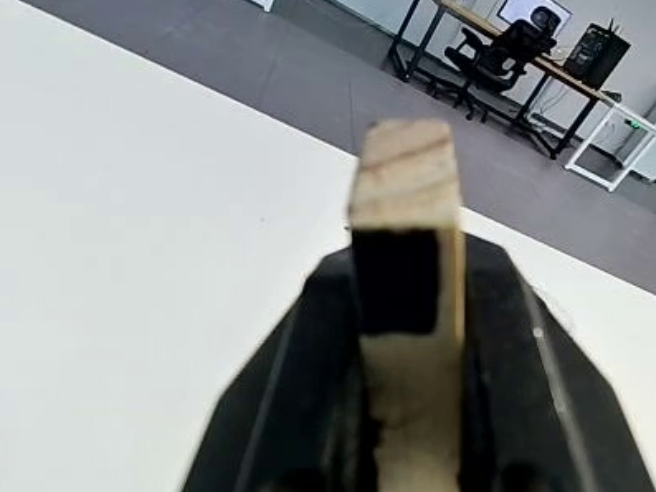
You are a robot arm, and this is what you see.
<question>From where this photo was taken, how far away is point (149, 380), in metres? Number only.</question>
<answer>0.231</answer>
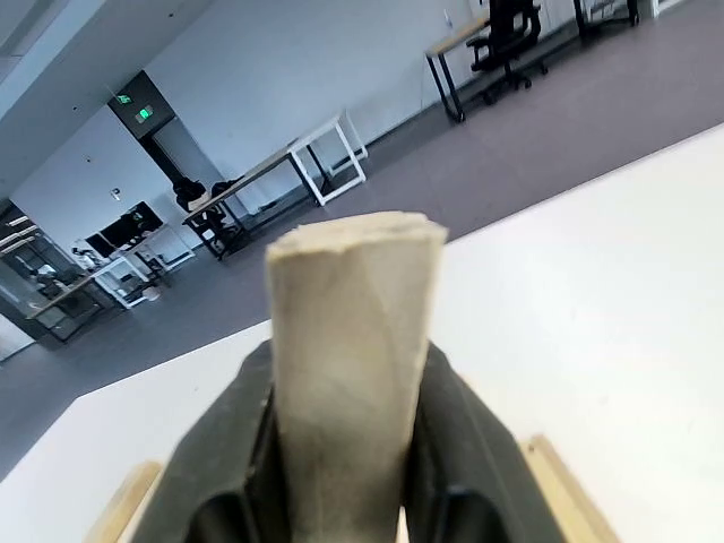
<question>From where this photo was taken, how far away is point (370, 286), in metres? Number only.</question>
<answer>0.054</answer>
